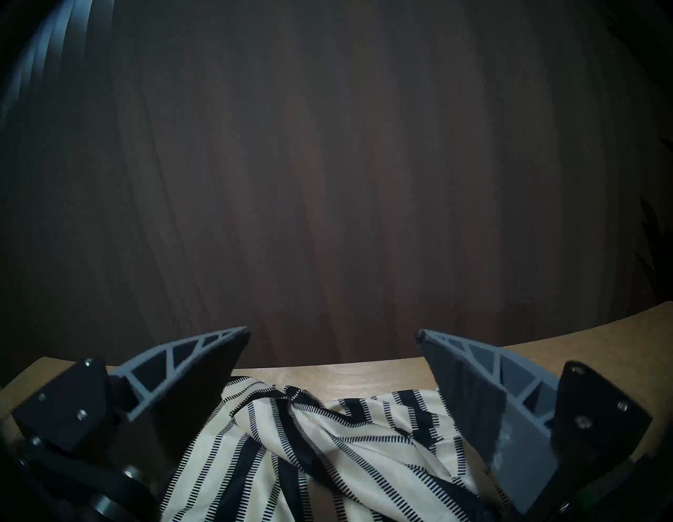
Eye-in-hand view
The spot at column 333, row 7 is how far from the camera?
~57.1 centimetres
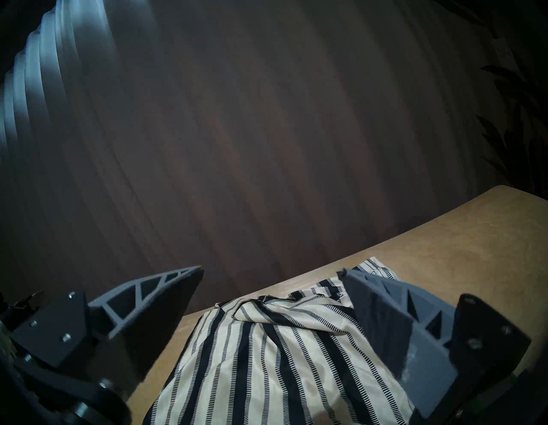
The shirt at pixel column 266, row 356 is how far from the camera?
~22.3 centimetres
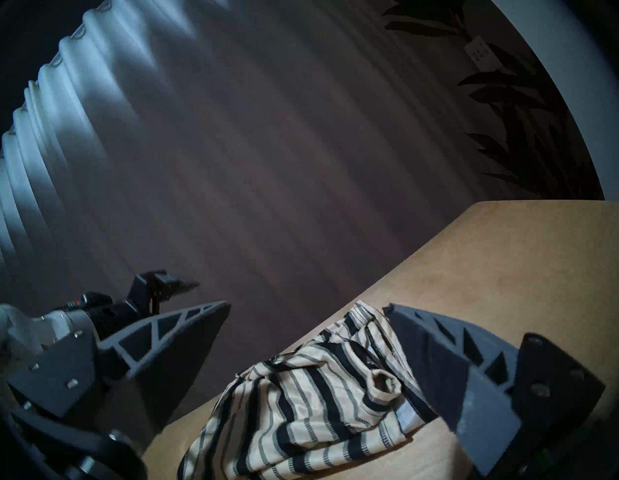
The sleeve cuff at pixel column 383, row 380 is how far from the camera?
~23.8 centimetres
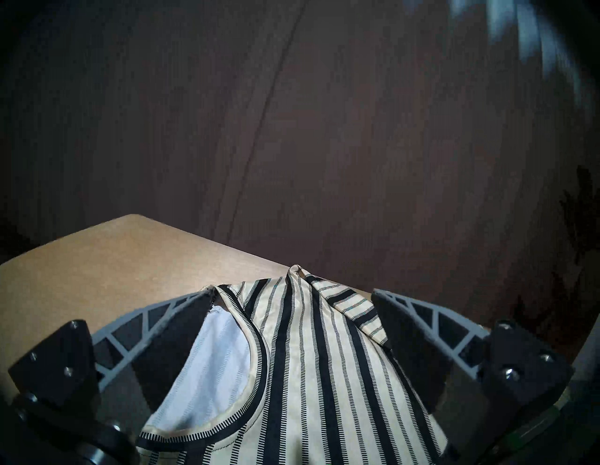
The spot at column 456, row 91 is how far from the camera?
~83.5 centimetres
